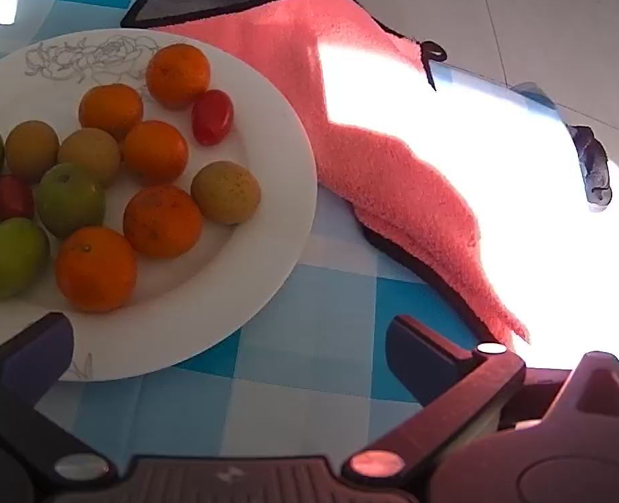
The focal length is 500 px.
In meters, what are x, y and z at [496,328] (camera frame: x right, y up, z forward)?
(0.087, -0.036, 0.219)

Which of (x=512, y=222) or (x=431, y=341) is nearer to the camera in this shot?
(x=431, y=341)

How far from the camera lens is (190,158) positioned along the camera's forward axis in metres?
0.232

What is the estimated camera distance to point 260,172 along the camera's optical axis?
0.231 meters

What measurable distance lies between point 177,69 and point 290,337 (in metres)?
0.138

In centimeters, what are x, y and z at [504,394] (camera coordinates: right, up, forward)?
(3.5, -2.5, 8.1)

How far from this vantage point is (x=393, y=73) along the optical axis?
0.256 meters

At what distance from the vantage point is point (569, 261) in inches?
9.85

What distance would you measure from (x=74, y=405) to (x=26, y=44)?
234mm

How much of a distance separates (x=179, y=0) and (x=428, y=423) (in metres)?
0.312

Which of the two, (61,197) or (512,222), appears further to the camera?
(512,222)

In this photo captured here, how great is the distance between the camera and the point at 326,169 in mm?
234

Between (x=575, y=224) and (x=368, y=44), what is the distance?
0.162m

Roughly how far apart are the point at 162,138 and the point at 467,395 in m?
0.171

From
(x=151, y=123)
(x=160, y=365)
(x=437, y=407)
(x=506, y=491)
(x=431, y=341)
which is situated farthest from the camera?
(x=151, y=123)

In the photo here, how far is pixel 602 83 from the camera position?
0.982 meters

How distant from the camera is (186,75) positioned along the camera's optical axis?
22.8 centimetres

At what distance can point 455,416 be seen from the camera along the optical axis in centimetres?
7.3

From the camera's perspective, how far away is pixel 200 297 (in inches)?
7.63

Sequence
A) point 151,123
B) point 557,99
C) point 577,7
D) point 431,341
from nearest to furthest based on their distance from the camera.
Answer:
point 431,341
point 151,123
point 557,99
point 577,7

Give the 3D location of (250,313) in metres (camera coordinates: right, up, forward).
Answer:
(-0.022, -0.024, 0.190)

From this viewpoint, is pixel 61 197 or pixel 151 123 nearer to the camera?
pixel 61 197

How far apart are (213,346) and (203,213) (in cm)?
5.6
